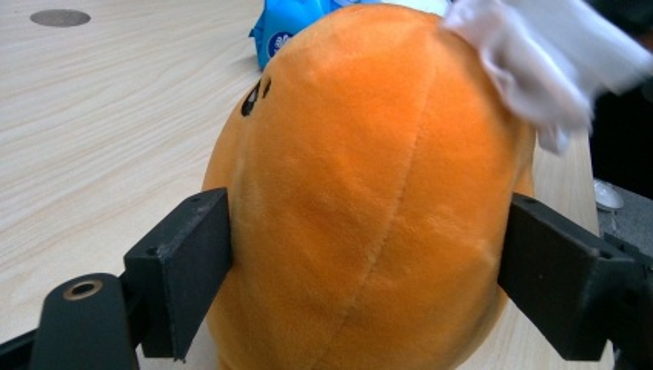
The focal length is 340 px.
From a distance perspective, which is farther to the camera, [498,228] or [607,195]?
[607,195]

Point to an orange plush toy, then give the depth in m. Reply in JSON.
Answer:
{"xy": [370, 185], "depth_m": 0.064}

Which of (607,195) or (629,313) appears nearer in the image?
(629,313)

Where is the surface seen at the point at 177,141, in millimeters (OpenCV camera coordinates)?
(-103, -31, 231)

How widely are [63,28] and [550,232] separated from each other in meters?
0.424

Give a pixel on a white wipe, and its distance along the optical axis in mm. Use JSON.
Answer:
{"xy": [541, 53], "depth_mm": 70}

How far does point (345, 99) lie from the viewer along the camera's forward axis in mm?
66

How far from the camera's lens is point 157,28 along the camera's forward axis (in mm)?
356

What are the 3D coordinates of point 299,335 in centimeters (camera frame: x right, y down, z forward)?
(-0.6, 3.2, 7.1)

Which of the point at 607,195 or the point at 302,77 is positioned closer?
the point at 302,77

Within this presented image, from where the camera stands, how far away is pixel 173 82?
0.285m

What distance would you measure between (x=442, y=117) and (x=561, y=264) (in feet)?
0.126

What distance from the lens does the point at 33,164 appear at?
196 mm

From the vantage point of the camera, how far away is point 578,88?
0.076 metres

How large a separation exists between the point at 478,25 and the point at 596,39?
0.032m

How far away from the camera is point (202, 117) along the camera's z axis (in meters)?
0.255

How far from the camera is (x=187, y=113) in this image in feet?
0.841

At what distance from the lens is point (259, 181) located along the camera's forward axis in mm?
74

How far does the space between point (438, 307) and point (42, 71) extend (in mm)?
337
